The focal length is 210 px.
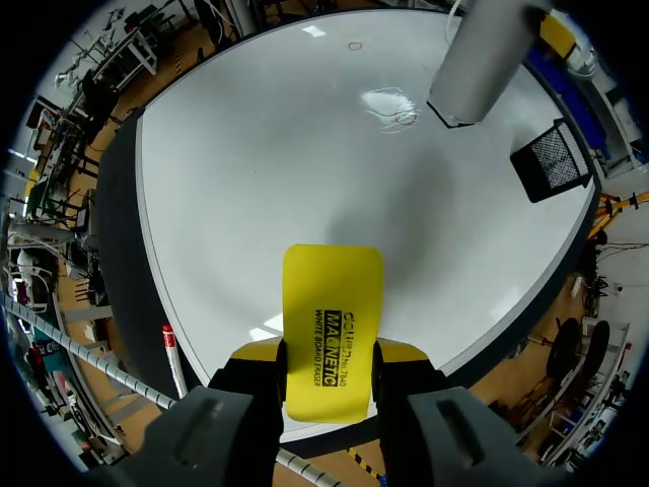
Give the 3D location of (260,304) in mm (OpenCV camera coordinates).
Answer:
(-65, 53, 189)

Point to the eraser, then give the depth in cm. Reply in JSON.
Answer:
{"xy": [332, 325], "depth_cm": 9.4}

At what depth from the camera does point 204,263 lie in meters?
0.19

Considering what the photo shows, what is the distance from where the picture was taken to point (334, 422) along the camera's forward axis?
0.09 meters

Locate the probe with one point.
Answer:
(486,56)

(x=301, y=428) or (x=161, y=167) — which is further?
(x=161, y=167)

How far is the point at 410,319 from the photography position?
18.2 cm

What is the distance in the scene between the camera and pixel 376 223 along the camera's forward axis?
190mm

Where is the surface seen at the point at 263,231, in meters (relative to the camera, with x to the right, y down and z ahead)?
(-0.062, -0.016, 0.194)

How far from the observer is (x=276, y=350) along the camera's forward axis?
0.279 ft

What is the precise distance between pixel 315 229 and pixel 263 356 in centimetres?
12.9

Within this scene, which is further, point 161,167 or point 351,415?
point 161,167

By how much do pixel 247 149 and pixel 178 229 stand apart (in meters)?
0.12

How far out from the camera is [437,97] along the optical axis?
0.480 ft

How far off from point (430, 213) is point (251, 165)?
0.19m

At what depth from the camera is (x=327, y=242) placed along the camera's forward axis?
19.1 centimetres

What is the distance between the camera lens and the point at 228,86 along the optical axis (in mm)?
214

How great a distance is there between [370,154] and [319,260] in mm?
147

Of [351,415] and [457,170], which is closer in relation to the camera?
[351,415]

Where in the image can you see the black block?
(550, 161)
